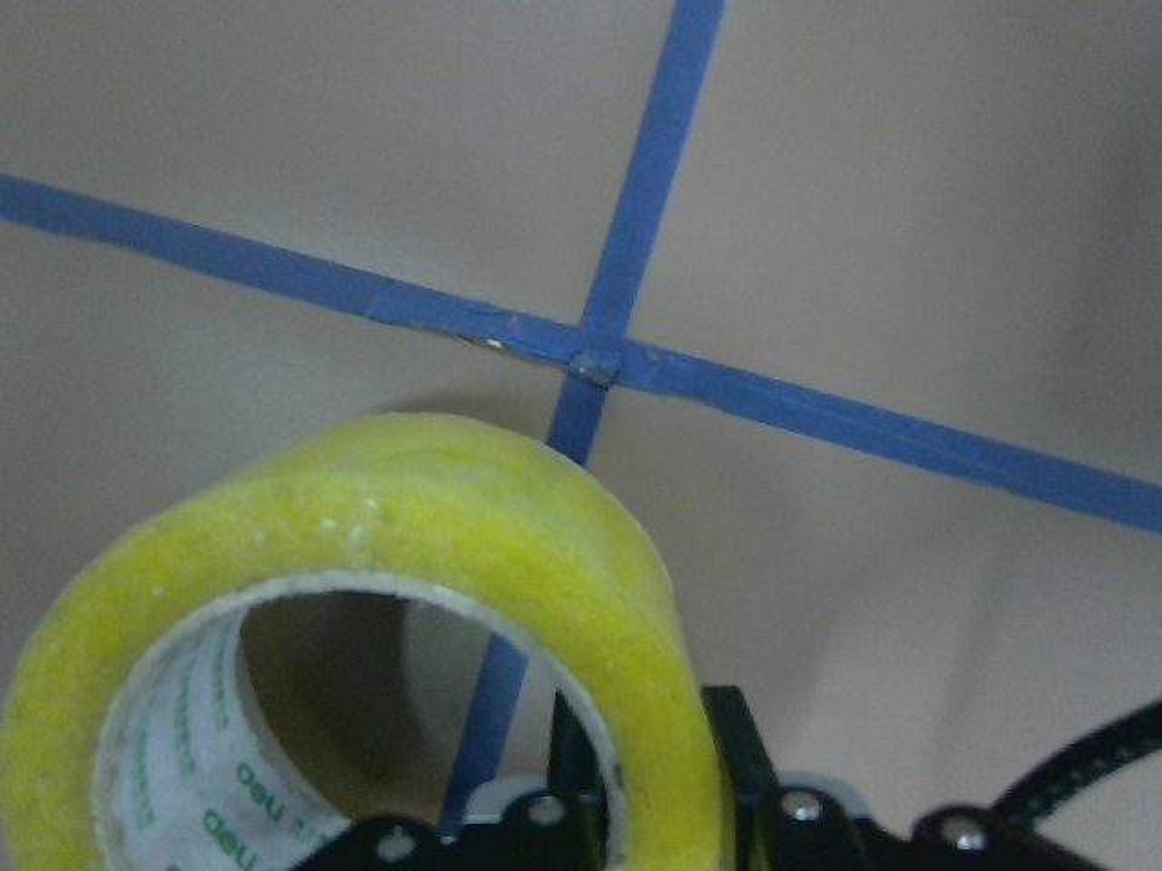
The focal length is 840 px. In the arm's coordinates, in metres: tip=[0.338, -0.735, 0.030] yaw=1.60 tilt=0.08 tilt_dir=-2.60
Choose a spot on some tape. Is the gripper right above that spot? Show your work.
Tape: at (138, 766)
Going straight down, the gripper lands at: (647, 741)
Error right in the picture ≈ -0.093 m
Error up in the picture ≈ 0.000 m
Picture right, in the arm's axes = (cos(yaw), sin(yaw)) = (cos(1.60), sin(1.60)) = (-0.029, 1.000)
Picture up, in the arm's axes = (-sin(yaw), cos(yaw)) = (-1.000, -0.029)
Move = error right × picture right + error up × picture up = -0.093 × (-0.029, 1.000) + 0.000 × (-1.000, -0.029) = (0.003, -0.093) m
Target = tip + move = (0.338, -0.735) + (0.003, -0.093) = (0.341, -0.828) m
Distance to move = √(0.003² + (-0.093)²) = 0.093 m
Lined up (within 0.02 m)? 0.093 ≥ 0.02, so no
